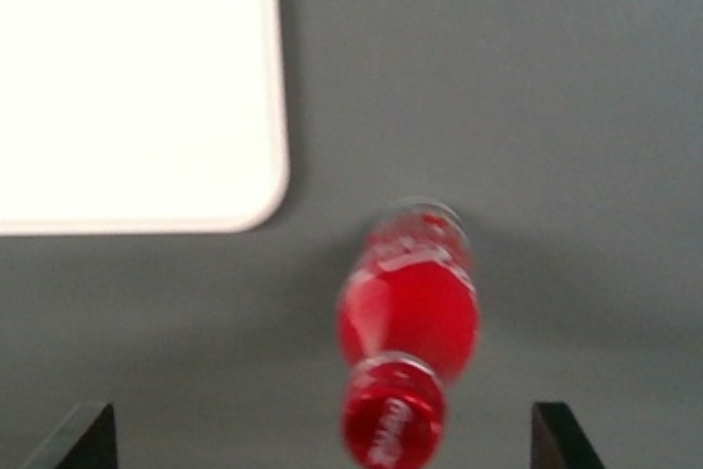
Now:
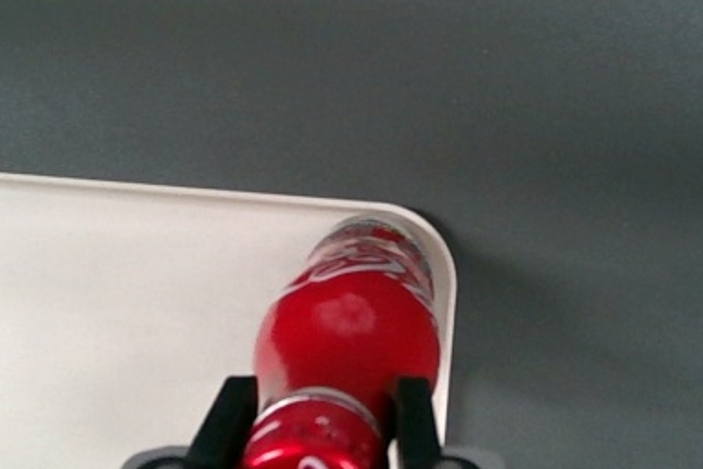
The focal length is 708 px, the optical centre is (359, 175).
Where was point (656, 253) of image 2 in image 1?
out of view
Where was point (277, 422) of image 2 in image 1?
moved
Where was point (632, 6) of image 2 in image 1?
out of view
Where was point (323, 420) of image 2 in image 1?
moved
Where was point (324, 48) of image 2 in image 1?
out of view
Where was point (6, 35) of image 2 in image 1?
out of view
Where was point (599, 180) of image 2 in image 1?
out of view
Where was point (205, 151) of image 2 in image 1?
out of view
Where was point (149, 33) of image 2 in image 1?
out of view
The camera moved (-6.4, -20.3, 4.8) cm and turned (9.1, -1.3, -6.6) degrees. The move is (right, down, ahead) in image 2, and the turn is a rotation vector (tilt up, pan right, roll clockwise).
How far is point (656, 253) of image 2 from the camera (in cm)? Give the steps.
In image 1: out of view, so can't triangulate
Depth ≈ 30.1 cm
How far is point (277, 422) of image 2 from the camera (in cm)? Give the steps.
In image 1: it moved, so can't triangulate
Depth ≈ 12.4 cm
